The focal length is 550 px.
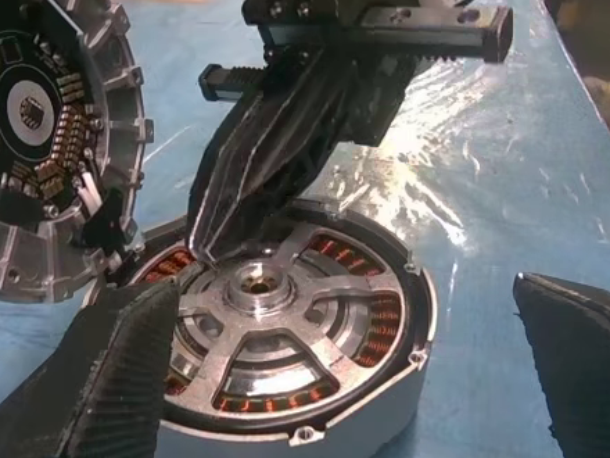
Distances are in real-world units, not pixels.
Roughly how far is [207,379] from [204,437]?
0.016 metres

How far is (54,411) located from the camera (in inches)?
2.35

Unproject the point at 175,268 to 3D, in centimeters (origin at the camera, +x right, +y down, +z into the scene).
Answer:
(-3.8, 1.2, 15.7)

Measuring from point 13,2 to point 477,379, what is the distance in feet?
0.518

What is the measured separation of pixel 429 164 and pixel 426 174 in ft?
0.035

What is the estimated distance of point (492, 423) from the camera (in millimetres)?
149

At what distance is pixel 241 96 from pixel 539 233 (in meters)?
0.138

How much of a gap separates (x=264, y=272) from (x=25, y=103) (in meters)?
0.073

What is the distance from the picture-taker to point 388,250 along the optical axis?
0.160 meters

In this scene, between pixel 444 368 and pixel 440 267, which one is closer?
pixel 444 368

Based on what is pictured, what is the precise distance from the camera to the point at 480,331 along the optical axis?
180mm

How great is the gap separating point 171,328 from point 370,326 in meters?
0.060

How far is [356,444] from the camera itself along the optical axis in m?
0.124

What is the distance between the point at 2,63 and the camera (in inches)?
4.71

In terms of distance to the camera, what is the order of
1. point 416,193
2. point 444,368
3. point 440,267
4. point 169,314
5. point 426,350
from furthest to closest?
point 416,193
point 440,267
point 444,368
point 426,350
point 169,314

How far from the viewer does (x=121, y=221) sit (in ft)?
0.504

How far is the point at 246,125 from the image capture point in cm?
16.2

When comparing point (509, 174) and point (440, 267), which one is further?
point (509, 174)

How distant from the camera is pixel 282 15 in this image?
0.163 meters

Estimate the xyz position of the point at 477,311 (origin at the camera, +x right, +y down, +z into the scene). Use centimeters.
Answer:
(5.9, 2.9, 18.8)

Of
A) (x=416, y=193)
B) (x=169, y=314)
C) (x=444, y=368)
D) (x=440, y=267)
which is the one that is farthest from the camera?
(x=416, y=193)

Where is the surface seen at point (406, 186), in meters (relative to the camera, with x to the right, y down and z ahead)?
(0.048, -0.019, 0.259)
